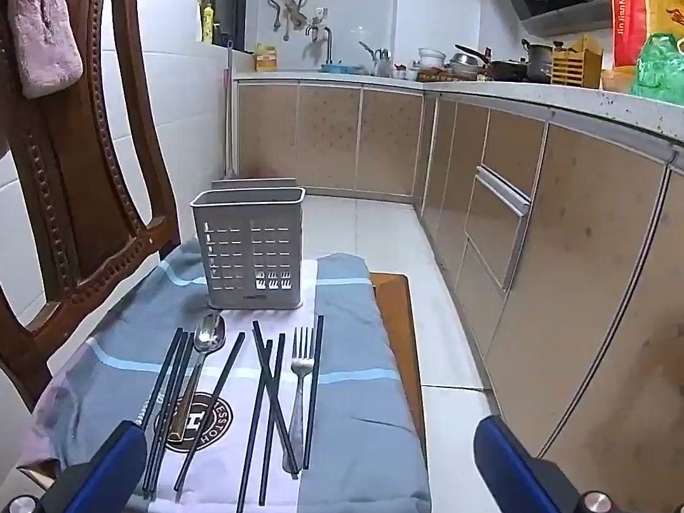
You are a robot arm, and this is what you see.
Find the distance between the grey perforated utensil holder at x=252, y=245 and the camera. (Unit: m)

Looks like 0.496 meters.

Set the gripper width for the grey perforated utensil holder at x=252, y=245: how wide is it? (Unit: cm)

13.6 centimeters or so.

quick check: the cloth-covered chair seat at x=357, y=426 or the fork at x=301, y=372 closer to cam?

The cloth-covered chair seat sits closer.

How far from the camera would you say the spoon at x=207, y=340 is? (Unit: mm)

It's roughly 469 millimeters from the lens.

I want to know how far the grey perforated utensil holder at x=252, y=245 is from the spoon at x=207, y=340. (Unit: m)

roughly 0.134 meters

